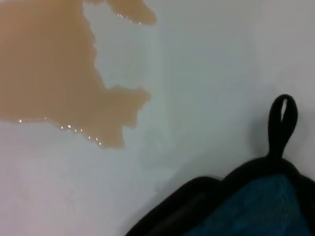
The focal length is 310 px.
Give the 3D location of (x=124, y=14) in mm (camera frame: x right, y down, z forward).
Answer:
(-21, -68, 206)

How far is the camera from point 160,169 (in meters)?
0.191

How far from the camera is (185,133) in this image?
0.194m

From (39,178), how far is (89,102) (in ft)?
0.183

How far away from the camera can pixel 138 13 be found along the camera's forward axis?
0.206 meters

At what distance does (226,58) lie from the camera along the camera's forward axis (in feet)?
0.656

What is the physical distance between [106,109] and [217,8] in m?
0.099

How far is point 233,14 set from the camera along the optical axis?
0.670 ft

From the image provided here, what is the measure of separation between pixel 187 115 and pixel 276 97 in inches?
2.24

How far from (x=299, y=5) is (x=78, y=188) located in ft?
0.605

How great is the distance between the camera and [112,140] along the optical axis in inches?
7.68

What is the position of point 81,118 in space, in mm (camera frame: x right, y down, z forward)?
(-48, 0, 198)

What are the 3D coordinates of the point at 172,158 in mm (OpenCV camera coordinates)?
(9, 25, 192)

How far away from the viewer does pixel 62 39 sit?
0.206 m

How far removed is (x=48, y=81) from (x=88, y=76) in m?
0.025

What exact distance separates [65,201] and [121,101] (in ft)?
0.230

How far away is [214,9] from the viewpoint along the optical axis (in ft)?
0.673

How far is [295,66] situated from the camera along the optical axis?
0.198 metres
